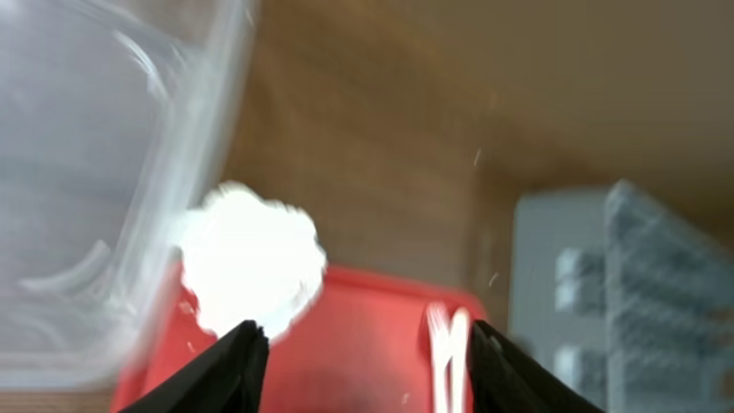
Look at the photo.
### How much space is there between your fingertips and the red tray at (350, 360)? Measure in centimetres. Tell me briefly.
That's about 21 centimetres.

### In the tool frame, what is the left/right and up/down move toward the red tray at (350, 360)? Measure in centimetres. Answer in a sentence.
The gripper should go 1 centimetre to the left and 16 centimetres down.

